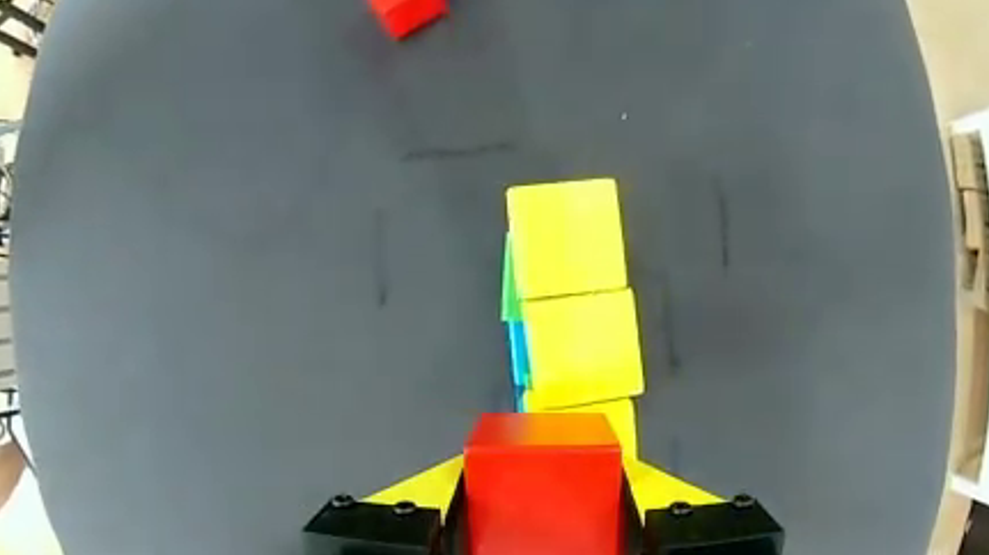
In this picture, how far from the camera is the yellow cube seen at (563, 223) (mm)?

130 millimetres.

Would a 50 millimetres slot accommodate the yellow cube seen at (563, 223) widthwise? Answer yes or no.

Yes.

